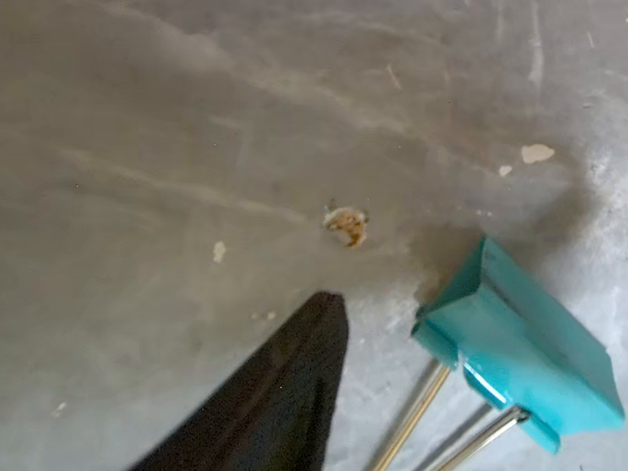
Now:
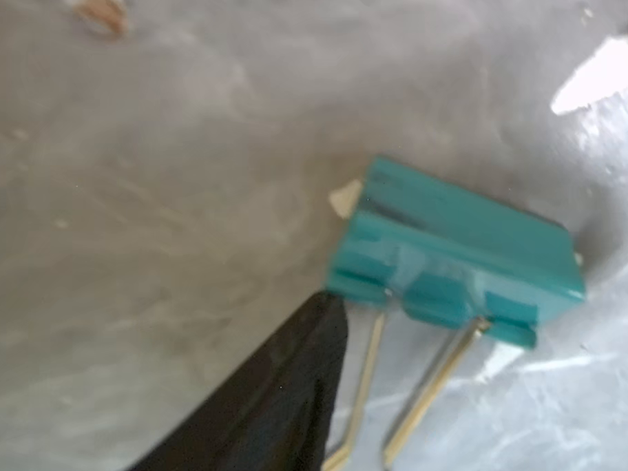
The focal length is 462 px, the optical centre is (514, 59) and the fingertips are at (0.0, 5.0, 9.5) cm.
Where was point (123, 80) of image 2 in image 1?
[352, 278]
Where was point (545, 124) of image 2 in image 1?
out of view
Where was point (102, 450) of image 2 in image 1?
out of view
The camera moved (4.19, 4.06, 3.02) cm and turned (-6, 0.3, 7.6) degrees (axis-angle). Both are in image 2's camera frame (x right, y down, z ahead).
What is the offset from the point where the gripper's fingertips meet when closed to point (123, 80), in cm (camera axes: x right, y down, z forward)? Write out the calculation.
Match in image 1: (352, 278)
Lens distortion: small
With the camera's turn undone = (352, 278) rotated by (6, -0.3, -7.6) degrees = (383, 240)
Shift in x = 383 - 123 = 260 px
Pixels from centre = 383 - 514 = -131 px
Depth = (focal length * move right - pixels from centre * move ahead) / shift = (462 * 4.19 - (-131) * 3.02) / 260 = (1935.78 - (-395.62)) / 260 = 2331.4 / 260 = 9.0 cm
Right of the camera = (x - centre x) * depth / focal length = (123 - 514) * 9.0 / 462 = -7.6 cm
Down from the camera = (y - centre y) * depth / focal length = (80 - 59) * 9.0 / 462 = 0.4 cm
Offset = (right, down, depth) - fingertips = (-7.6, 0.4, 9.0) - (0.0, 5.0, 9.5) = (-7.6, -4.6, -0.5) cm
Would closing now pinch that exact spot? no
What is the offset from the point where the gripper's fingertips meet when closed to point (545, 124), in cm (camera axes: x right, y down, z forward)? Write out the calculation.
Match in image 1: out of view, so can't triangulate
Depth ~ 11.1 cm
Right of the camera = (x - centre x) * depth / focal length = (545 - 514) * 11.1 / 462 = 0.7 cm
Down from the camera = (y - centre y) * depth / focal length = (124 - 59) * 11.1 / 462 = 1.6 cm
Offset = (right, down, depth) - fingertips = (0.7, 1.6, 11.1) - (0.0, 5.0, 9.5) = (0.7, -3.4, 1.6) cm
Would closing now pinch that exact spot? no
